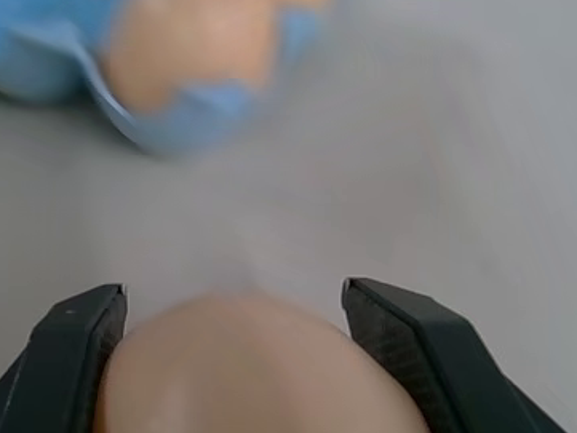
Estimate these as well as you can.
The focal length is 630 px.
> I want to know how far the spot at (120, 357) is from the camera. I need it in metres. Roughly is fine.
Close to 0.07 m.
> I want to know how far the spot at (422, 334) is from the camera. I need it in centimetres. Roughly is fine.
About 8 cm.
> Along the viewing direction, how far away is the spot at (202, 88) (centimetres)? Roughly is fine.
Estimated at 16 cm.
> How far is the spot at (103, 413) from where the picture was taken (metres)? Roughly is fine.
Around 0.07 m.
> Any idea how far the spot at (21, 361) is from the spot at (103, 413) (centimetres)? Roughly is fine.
roughly 1 cm
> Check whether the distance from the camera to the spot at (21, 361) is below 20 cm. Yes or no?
Yes.
